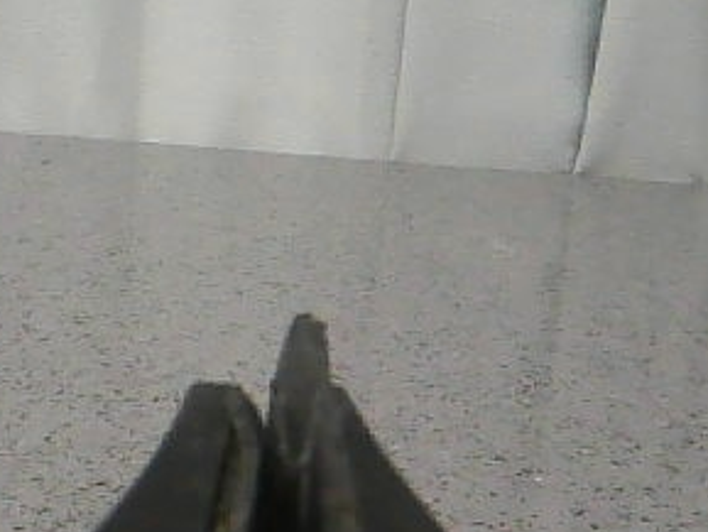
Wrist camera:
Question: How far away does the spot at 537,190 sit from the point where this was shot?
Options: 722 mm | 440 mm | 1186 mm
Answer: 722 mm

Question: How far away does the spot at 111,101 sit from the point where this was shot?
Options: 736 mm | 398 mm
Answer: 736 mm

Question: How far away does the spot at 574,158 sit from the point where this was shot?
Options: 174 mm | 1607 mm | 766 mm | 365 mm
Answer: 766 mm

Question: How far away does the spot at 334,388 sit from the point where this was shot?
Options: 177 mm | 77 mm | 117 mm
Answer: 117 mm

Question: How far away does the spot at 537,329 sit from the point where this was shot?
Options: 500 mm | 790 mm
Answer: 500 mm

